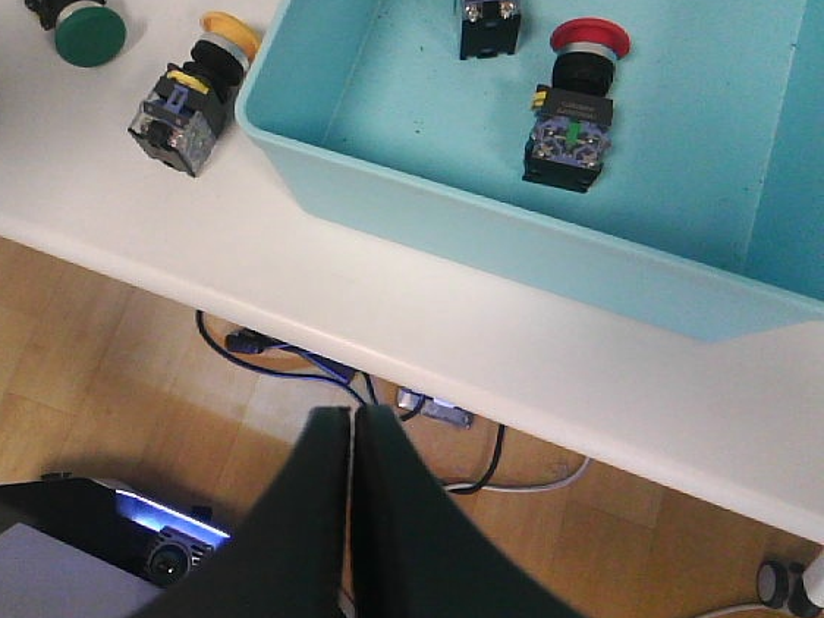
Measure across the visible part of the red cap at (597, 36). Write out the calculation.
Real size ≈ 3.6 cm
Opposite edges: (554, 31), (630, 40)
Apparent size = √((630 - 554)² + (40 - 31)²) = 77 px
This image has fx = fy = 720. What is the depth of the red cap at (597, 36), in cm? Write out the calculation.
Distance = focal length · real size / apparent size = 720 · 3.6 / 77 = 33.7 cm
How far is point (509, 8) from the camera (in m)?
0.359
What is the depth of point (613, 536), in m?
1.038
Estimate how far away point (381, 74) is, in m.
0.393
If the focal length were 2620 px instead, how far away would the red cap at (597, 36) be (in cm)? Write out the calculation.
Distance = focal length · real size / apparent size = 2620 · 3.6 / 77 = 122.5 cm
